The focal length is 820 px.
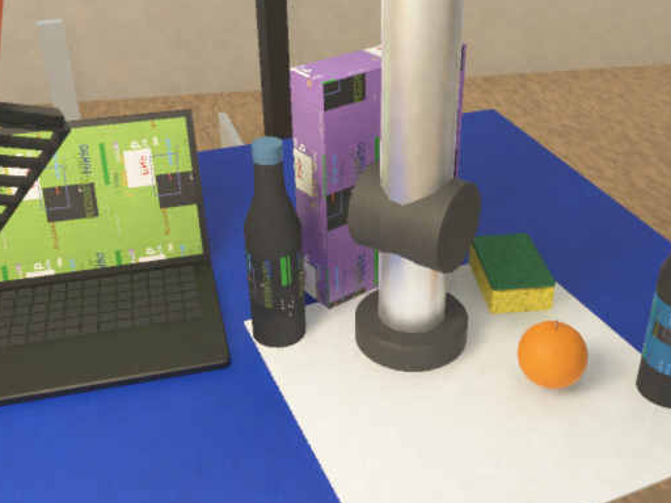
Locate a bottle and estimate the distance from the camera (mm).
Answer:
[274,252], 832 mm

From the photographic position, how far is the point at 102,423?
2.646 feet

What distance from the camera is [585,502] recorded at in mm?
708

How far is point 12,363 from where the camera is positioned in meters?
0.869

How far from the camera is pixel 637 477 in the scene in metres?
0.730

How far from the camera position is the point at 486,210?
3.795ft

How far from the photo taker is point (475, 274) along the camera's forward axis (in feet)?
3.287

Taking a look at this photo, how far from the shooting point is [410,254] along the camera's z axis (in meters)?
0.793

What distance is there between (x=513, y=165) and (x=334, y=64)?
20.10 inches

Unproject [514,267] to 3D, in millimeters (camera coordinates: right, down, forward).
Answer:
(209, 19, 952)

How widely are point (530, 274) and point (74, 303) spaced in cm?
53.0

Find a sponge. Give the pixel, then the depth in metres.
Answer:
[511,274], 0.940 metres

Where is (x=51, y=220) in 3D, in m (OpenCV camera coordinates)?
(-0.340, -0.037, 0.986)

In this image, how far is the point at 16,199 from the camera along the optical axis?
0.391 metres

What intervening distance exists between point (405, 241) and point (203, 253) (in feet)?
1.118
